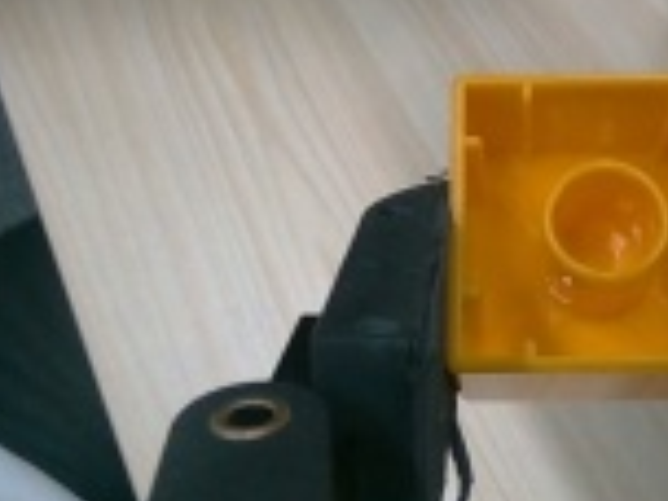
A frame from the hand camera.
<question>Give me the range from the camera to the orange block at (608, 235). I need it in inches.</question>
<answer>about 4.3 in</answer>
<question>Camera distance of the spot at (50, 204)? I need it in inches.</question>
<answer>about 11.6 in</answer>
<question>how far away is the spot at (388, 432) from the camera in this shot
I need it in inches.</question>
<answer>about 3.0 in</answer>
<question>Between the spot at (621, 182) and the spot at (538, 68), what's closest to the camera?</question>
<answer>the spot at (621, 182)</answer>
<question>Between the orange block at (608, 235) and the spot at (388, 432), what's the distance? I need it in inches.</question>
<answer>about 1.8 in</answer>
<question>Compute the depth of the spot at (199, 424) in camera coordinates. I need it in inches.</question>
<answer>about 2.8 in</answer>
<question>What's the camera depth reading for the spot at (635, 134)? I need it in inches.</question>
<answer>about 4.3 in</answer>
